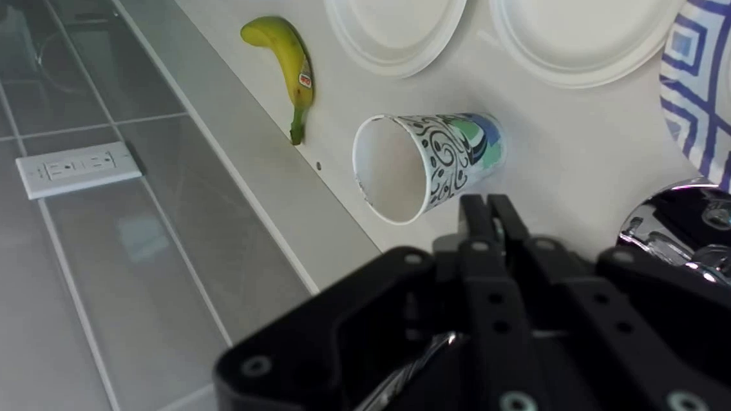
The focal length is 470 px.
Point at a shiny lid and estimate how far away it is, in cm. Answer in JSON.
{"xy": [709, 237], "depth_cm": 29.7}
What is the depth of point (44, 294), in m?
0.447
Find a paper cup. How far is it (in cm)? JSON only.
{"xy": [455, 154], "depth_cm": 35.7}
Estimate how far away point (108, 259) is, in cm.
49.2
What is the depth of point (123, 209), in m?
0.541
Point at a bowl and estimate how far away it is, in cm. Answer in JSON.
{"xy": [690, 105], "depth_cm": 27.5}
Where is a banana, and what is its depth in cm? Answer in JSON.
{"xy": [284, 62], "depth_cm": 59.9}
